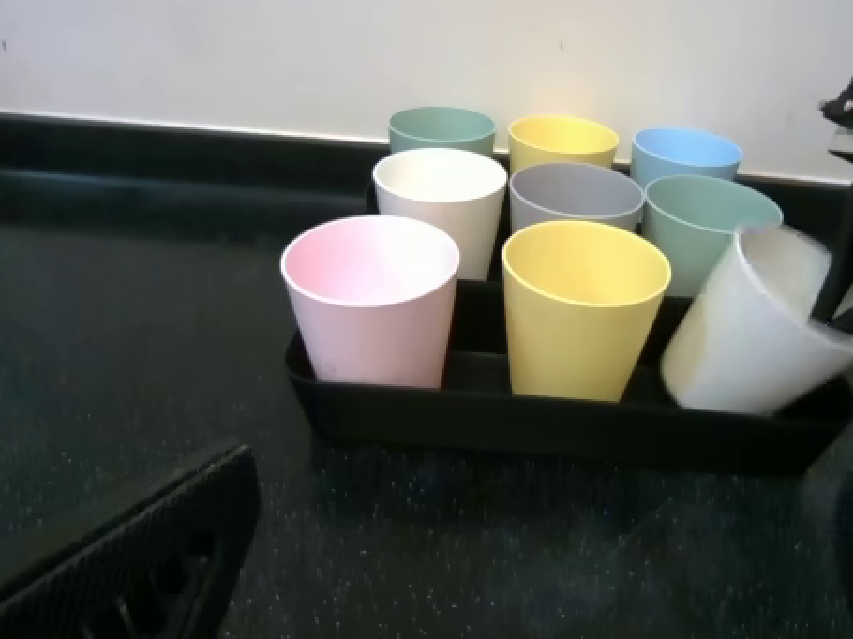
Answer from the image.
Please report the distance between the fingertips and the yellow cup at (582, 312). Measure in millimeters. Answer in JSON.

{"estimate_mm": 161}

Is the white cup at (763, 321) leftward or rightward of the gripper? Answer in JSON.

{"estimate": "right"}

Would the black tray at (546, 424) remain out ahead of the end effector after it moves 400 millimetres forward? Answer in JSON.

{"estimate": false}

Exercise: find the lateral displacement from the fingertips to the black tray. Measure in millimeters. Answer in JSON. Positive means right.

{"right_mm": 5}

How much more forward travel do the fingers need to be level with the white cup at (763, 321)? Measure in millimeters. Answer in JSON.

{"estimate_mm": 158}

